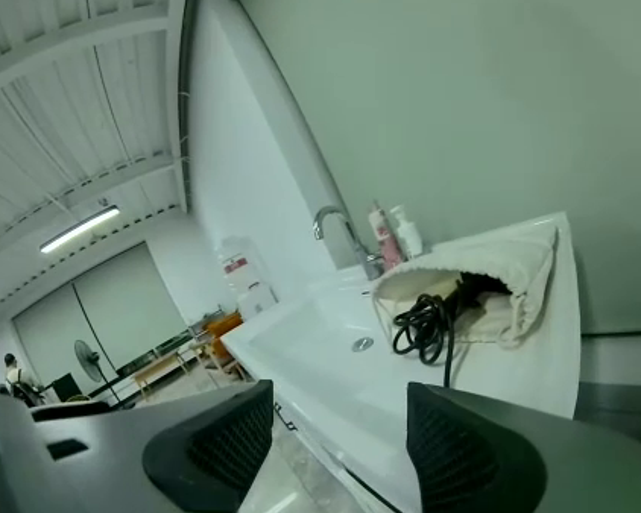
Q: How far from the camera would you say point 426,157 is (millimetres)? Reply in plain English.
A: Along the camera's viewing axis, point 426,157 is 618 millimetres out.
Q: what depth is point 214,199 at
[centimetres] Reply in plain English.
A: From the viewpoint of this photo, point 214,199 is 230.8 centimetres away.
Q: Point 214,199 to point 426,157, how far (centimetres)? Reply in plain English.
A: Measured point to point, point 214,199 and point 426,157 are 223.4 centimetres apart.
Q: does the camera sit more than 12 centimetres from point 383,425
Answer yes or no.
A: Yes.
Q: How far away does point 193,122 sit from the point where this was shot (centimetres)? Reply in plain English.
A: The distance between the lens and point 193,122 is 195.8 centimetres.
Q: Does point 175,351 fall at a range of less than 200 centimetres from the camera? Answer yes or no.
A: No.
